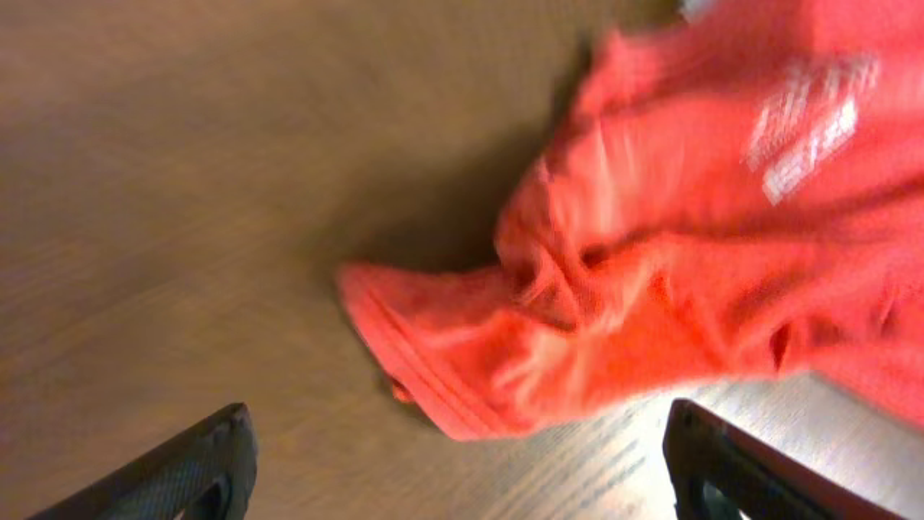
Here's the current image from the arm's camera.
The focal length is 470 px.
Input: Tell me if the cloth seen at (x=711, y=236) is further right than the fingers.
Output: yes
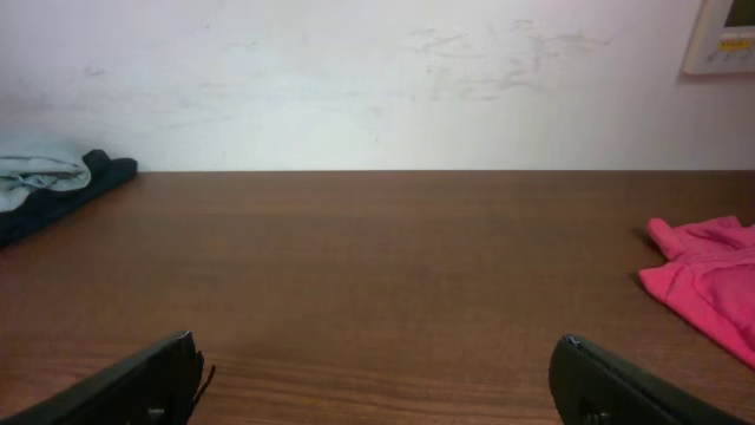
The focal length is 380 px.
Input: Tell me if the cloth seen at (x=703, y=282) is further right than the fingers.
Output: yes
